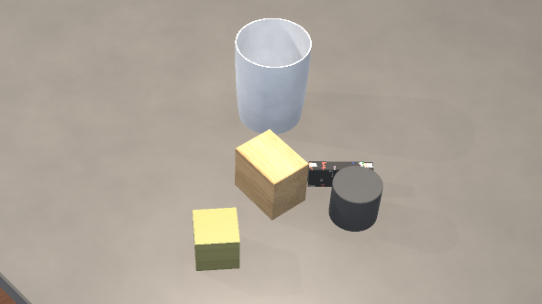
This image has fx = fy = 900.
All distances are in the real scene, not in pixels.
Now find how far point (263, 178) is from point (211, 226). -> about 6.7 cm
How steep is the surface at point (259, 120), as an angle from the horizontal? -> about 85°
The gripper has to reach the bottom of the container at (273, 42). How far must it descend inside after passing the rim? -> about 8.8 cm
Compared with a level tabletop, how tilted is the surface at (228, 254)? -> about 90°
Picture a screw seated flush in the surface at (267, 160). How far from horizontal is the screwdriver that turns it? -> about 90°
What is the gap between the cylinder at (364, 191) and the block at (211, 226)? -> about 8.9 cm
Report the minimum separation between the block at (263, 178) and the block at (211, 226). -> about 3.6 cm
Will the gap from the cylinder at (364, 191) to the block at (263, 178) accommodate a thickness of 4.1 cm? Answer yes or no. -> no
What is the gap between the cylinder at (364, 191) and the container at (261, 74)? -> about 9.5 cm
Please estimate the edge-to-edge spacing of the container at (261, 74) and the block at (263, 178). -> about 3.9 cm
